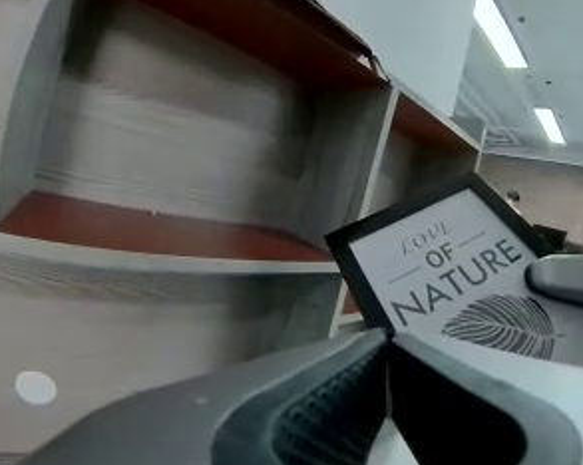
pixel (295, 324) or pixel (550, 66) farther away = pixel (550, 66)
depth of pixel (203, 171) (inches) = 13.8
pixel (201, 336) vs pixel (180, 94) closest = pixel (180, 94)
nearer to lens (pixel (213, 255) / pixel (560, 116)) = pixel (213, 255)
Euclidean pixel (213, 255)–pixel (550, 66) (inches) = 132.4
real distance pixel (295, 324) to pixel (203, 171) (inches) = 8.6
